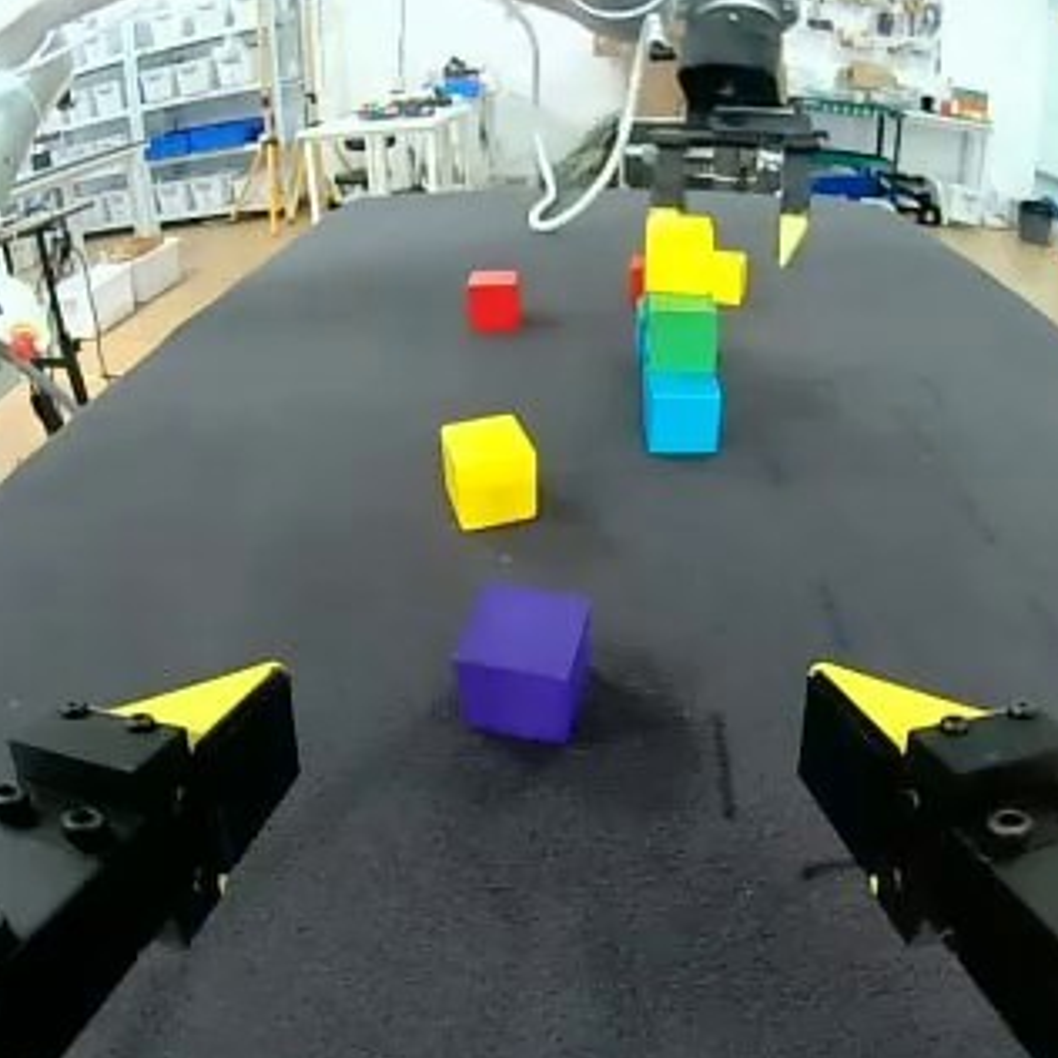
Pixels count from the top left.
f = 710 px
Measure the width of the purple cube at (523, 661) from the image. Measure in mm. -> 33
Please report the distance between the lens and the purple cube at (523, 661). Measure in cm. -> 16.8
